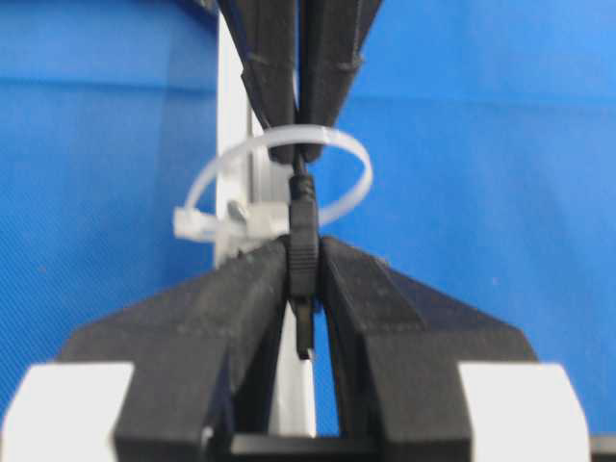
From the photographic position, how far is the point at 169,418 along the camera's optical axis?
6.1 cm

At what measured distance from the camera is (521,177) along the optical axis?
254mm

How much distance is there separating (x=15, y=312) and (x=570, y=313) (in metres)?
0.196

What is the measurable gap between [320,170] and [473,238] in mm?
65

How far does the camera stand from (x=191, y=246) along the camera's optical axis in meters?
0.223

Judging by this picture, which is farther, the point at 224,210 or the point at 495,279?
the point at 495,279

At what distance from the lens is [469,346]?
7.1 centimetres

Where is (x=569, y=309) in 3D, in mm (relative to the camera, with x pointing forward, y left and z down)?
(225, -100, 30)

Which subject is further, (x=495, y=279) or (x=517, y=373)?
(x=495, y=279)

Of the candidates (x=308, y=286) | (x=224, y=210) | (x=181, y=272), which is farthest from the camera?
(x=181, y=272)

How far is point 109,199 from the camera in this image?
0.753 feet

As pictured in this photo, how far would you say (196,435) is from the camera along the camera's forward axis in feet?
0.196

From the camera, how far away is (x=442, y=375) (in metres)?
0.067

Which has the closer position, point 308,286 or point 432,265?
point 308,286

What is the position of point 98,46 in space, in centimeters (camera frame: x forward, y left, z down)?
(26.8, 8.7, -7.9)

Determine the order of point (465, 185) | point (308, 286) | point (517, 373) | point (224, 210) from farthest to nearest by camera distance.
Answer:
point (465, 185) > point (224, 210) > point (308, 286) > point (517, 373)

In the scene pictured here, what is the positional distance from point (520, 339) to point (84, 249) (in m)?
0.179

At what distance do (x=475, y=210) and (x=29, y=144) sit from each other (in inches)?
6.99

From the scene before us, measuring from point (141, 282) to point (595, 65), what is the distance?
233 millimetres

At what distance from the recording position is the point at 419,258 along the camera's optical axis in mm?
230

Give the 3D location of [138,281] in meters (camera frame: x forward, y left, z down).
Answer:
(0.214, 0.056, 0.019)

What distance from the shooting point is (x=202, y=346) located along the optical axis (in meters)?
0.071

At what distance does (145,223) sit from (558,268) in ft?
0.515
